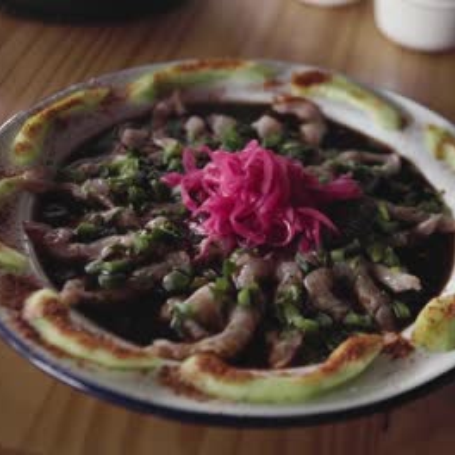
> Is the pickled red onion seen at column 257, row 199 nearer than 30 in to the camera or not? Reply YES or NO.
YES
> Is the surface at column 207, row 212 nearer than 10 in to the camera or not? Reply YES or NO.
NO
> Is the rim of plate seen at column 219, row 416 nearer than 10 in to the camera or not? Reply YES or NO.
NO
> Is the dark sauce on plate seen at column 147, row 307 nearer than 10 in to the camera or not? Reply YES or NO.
NO
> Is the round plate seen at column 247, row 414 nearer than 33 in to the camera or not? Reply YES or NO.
YES
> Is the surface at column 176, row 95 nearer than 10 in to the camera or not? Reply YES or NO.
NO
